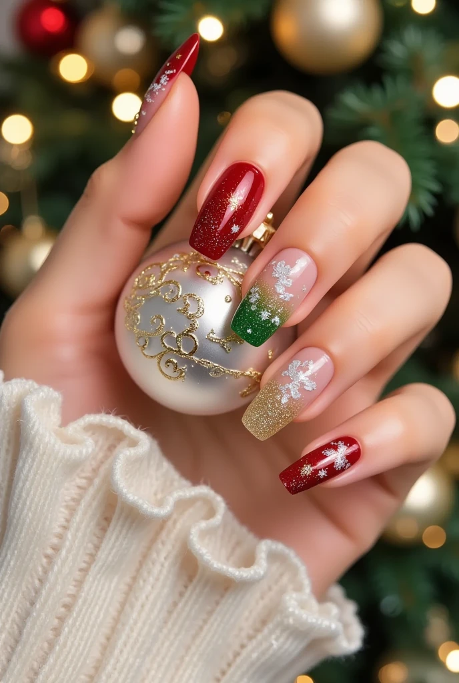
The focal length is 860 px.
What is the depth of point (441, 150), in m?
0.259
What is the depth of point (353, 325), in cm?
21.8
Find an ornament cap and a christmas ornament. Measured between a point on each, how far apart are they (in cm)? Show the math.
Ornament cap: at (257, 237), depth ≈ 22.3 cm
Christmas ornament: at (193, 330), depth ≈ 20.4 cm
Offset in the image plane ≈ 2.9 cm
Depth offset = 22.3 - 20.4 = 1.9 cm
Straight-line distance = √(offset in the image plane² + depth offset²) = √(2.9² + 1.9²) = 3.5 cm
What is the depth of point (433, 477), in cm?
28.4
